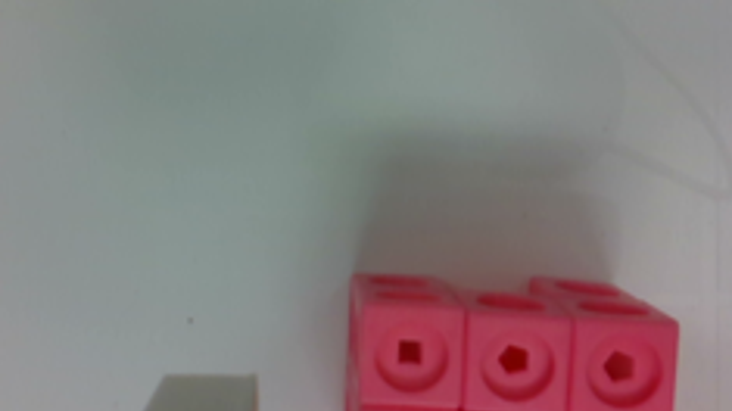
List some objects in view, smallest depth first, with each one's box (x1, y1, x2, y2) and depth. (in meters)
- pink plastic cube block: [349, 274, 464, 408], 0.182 m
- pink plastic cube block: [530, 277, 635, 299], 0.205 m

